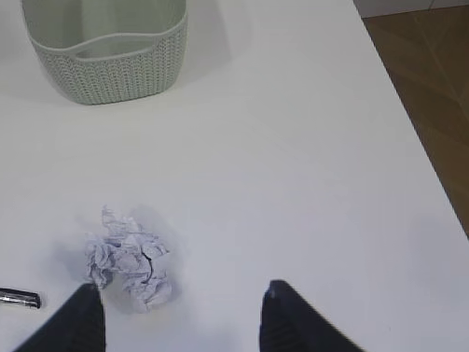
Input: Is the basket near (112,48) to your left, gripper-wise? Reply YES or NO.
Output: YES
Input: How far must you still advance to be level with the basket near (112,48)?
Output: 32.8 centimeters more.
